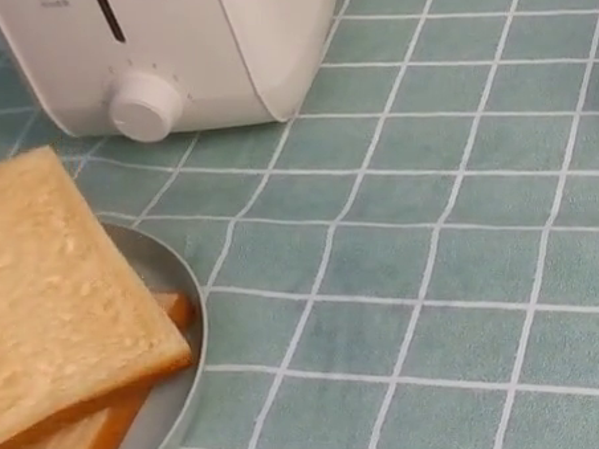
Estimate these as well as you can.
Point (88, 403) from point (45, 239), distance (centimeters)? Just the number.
8.1

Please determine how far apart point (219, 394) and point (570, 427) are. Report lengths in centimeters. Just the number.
14.4

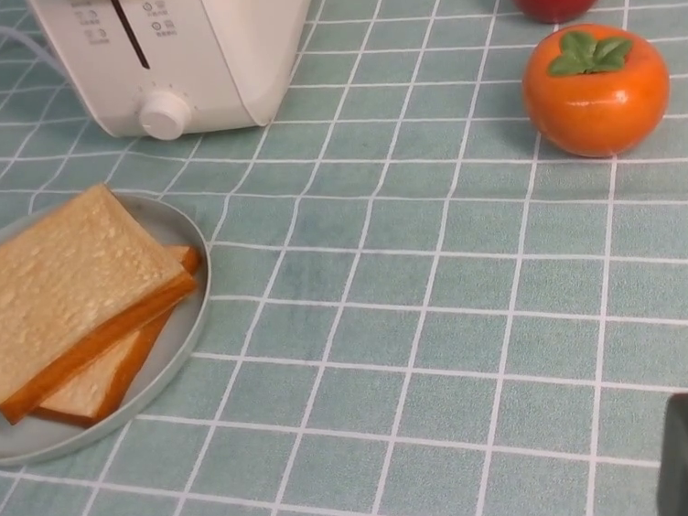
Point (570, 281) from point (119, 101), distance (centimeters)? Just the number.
31.7

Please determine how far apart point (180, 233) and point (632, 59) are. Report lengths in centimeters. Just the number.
28.8

